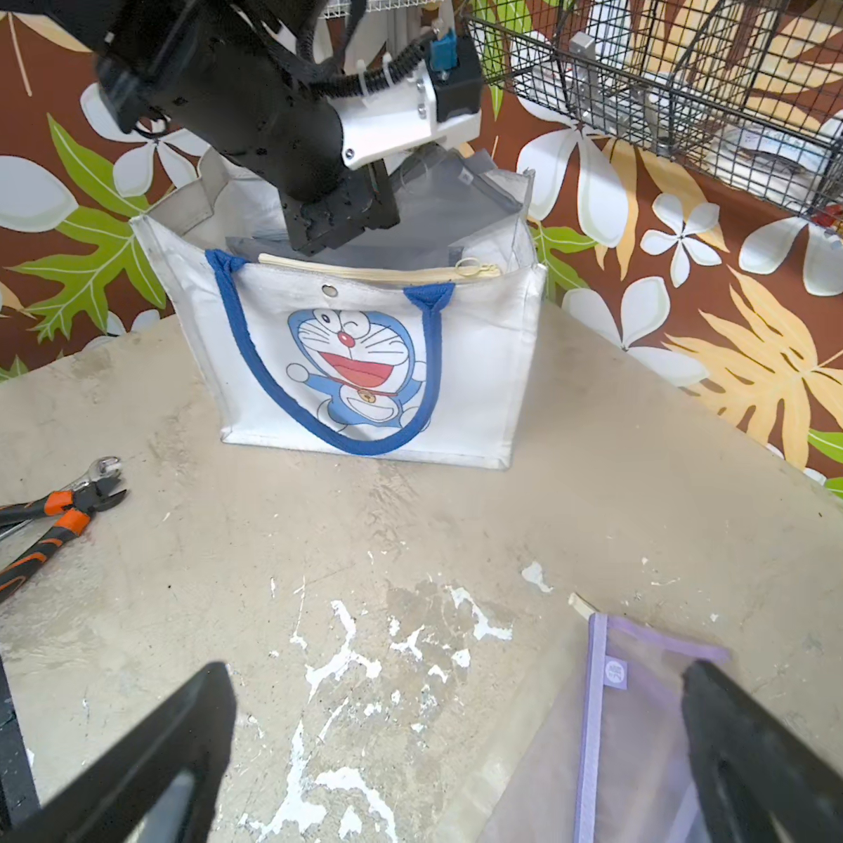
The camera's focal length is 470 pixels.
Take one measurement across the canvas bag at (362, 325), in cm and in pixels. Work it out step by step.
Actual size: about 30.8 cm
Edge pixels: (162, 284), (531, 360)
Apparent size = sqrt((531 - 162)^2 + (360 - 284)^2) = 377 px
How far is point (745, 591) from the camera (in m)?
0.45
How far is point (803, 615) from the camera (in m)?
0.44
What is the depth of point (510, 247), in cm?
40.6
